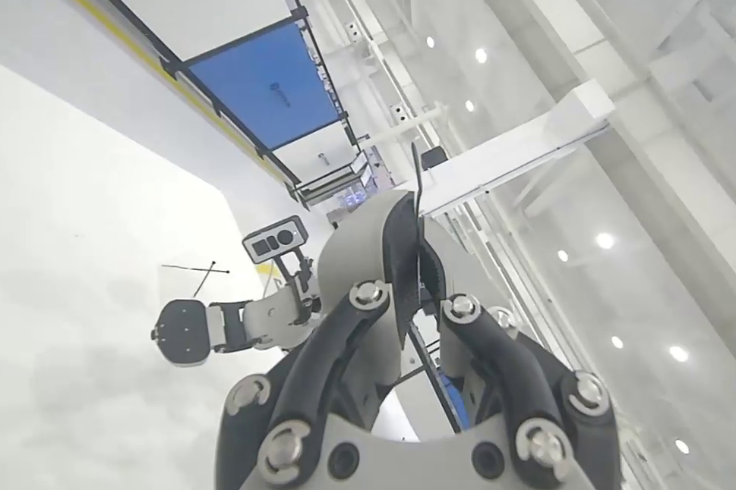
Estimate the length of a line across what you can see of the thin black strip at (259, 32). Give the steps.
Physical size: about 94.4 cm
Edge pixels: (182, 69), (306, 11)
Size in pixels = sqrt((306 - 182)^2 + (69 - 11)^2) = 137 px
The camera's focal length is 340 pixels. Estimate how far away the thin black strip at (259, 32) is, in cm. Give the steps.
Distance from the camera = focal length * physical size / size in pixels = 340 * 94.4 / 137 = 234.3 cm
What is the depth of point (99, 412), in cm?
32.2
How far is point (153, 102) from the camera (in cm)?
191.9
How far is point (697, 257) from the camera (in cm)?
354.4
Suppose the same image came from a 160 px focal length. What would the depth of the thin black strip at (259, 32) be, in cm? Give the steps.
Distance from the camera = focal length * physical size / size in pixels = 160 * 94.4 / 137 = 110.2 cm
